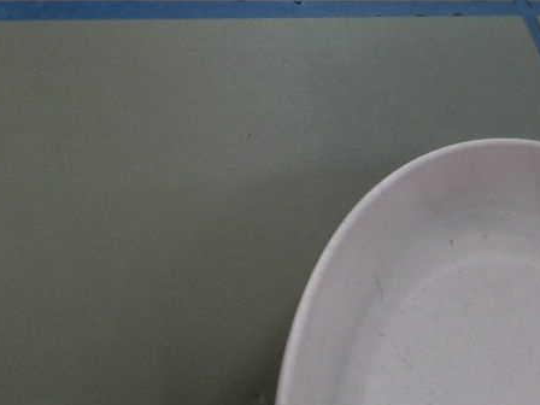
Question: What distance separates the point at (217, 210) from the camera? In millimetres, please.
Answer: Maybe 211 mm.

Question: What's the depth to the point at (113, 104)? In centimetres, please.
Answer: Its depth is about 21.4 cm.

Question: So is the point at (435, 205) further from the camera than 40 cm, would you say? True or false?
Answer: False.

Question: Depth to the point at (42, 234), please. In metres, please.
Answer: That's 0.189 m.

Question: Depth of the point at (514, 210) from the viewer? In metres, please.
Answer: I'd say 0.228 m.

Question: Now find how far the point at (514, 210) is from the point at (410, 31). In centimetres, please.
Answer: About 10.3 cm, straight-line.

